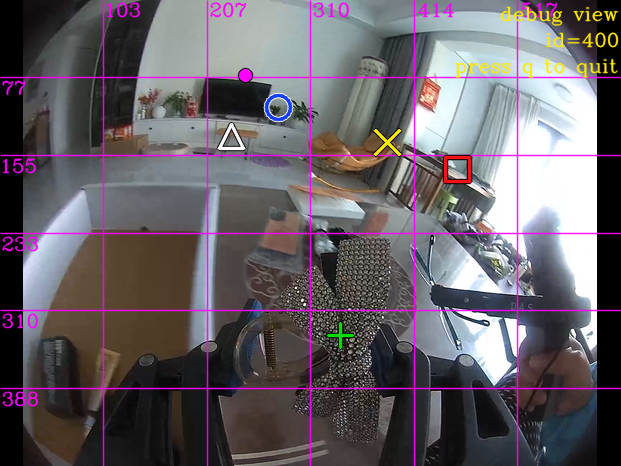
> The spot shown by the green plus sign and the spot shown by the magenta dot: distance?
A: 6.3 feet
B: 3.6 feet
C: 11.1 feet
C
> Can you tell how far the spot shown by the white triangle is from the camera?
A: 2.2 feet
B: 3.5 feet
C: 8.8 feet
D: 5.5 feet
C
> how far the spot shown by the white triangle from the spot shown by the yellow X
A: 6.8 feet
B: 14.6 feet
A
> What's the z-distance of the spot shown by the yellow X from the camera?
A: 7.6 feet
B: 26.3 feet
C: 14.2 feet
A
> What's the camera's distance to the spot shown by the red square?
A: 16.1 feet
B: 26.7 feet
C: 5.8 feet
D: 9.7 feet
D
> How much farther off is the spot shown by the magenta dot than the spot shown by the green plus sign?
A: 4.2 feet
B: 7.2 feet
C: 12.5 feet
B
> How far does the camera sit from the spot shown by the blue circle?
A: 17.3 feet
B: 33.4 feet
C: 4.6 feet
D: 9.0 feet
D
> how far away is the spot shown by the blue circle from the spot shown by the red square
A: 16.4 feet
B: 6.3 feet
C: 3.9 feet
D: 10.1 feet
D
